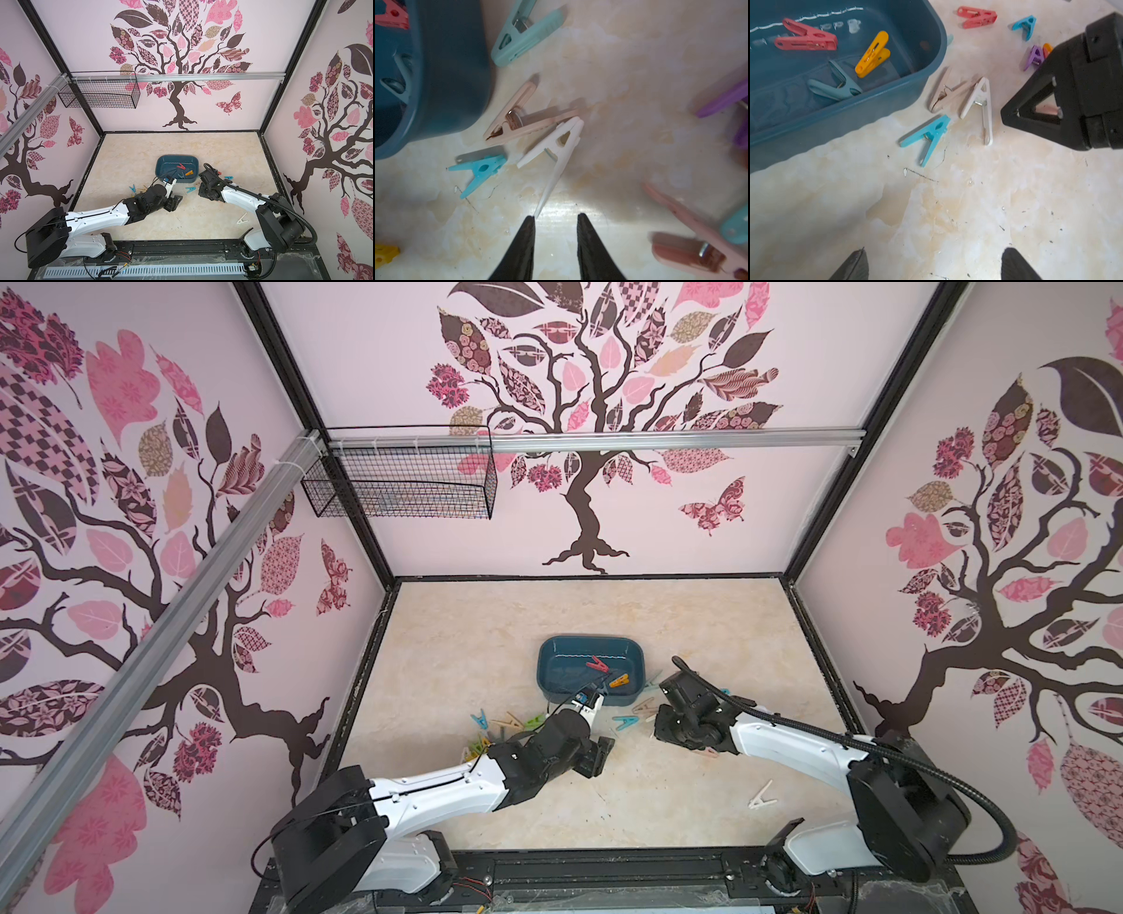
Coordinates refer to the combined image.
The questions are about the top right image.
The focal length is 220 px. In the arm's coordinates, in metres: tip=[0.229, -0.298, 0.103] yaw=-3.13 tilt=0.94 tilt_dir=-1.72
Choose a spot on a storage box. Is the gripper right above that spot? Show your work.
Storage box: at (788, 146)
Spot straight below the gripper: (906, 259)
Gap right in the image ≈ -0.094 m
Gap up in the image ≈ 0.071 m
Image right, in the arm's axes = (cos(yaw), sin(yaw)) = (cos(-3.13), sin(-3.13)) = (-1.000, -0.012)
Image up, in the arm's axes = (-sin(yaw), cos(yaw)) = (0.012, -1.000)
Move = gap right · image right + gap up · image up = -0.094 · (-1.000, -0.012) + 0.071 · (0.012, -1.000) = (0.095, -0.070) m
Target = tip + move = (0.229, -0.298) + (0.095, -0.070) = (0.324, -0.368) m
Length of the move = √(0.095² + (-0.070)²) = 0.118 m
Lined up (within 0.02 m)? 0.118 ≥ 0.02, so no
